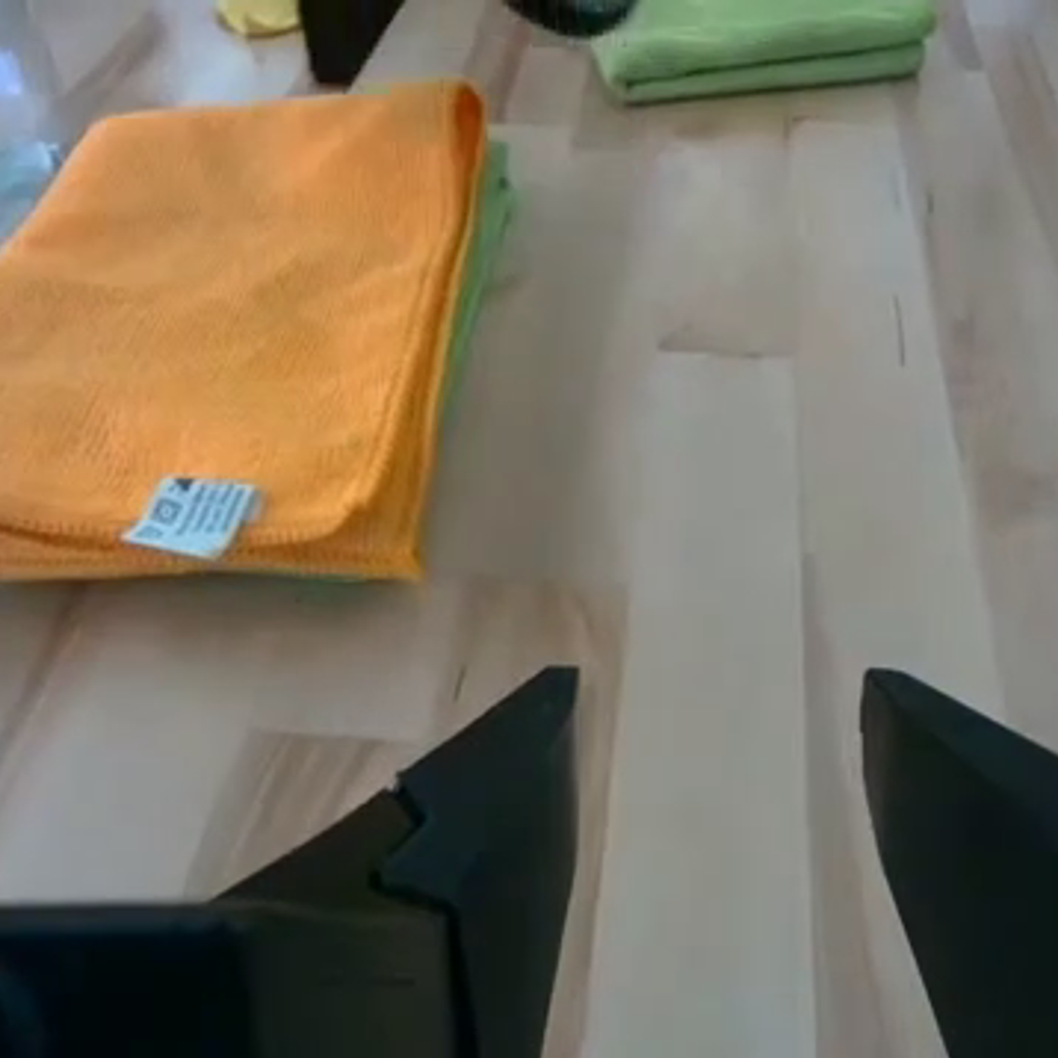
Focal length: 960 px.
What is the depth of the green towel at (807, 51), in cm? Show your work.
True size ≈ 14.0 cm
Edges: (595, 51), (923, 51)
Size in the image = 923 − 595 = 328 px
Depth = focal length × true size ÷ size in the image = 960 × 14.0 ÷ 328 = 41.0 cm
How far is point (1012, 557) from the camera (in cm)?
24.8
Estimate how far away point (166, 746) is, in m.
0.216
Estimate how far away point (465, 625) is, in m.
0.236
